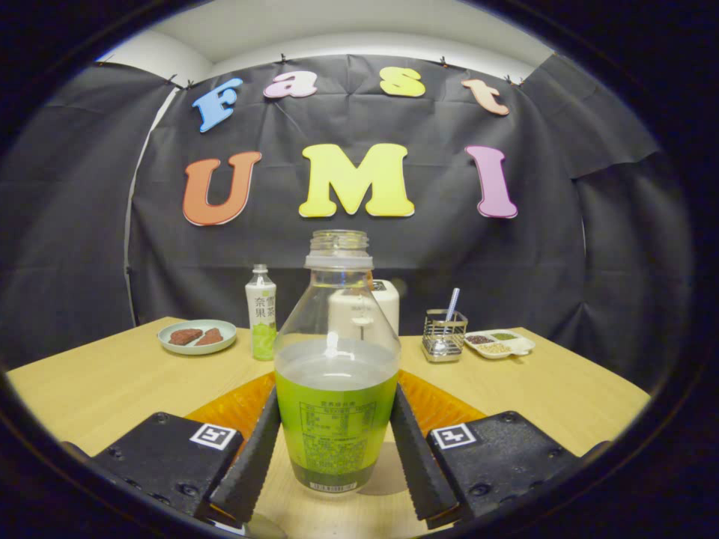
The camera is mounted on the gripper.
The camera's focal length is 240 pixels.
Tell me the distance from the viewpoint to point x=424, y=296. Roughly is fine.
68 cm.
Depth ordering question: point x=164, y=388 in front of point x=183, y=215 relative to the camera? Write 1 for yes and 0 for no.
1
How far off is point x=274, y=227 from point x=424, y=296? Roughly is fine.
50 cm.
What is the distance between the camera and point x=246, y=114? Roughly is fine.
66 cm.
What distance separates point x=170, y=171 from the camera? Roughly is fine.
65 cm.
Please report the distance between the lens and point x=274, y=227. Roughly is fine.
67 cm.
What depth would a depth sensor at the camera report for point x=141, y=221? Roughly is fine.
63 cm.
